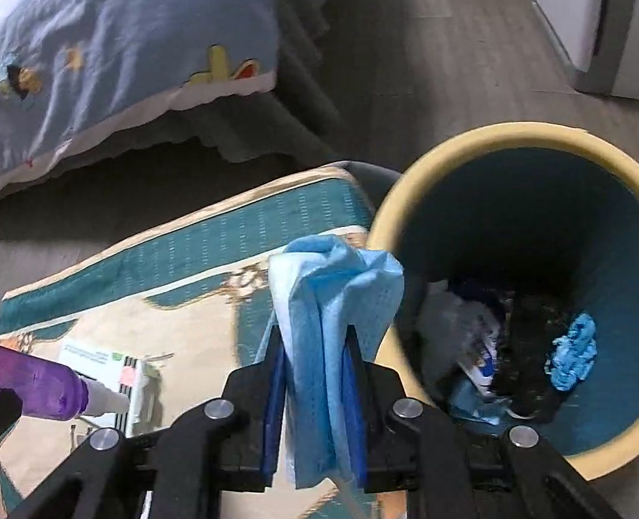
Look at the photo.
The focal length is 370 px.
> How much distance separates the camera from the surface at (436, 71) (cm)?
~67.2cm
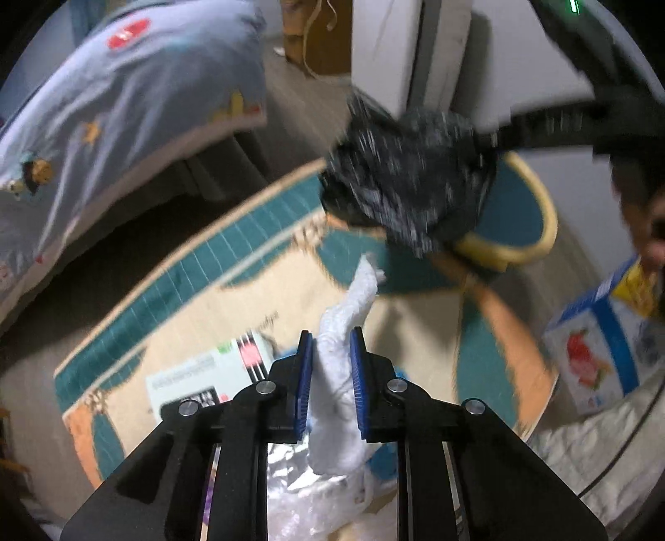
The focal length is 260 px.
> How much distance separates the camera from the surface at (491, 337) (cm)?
~21.0cm
